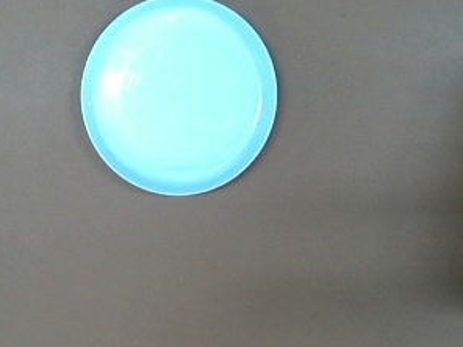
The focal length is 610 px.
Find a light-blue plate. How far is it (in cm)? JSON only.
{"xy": [179, 88], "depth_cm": 57.9}
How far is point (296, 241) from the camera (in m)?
0.611
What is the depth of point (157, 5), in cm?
56.0
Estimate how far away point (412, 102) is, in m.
0.579
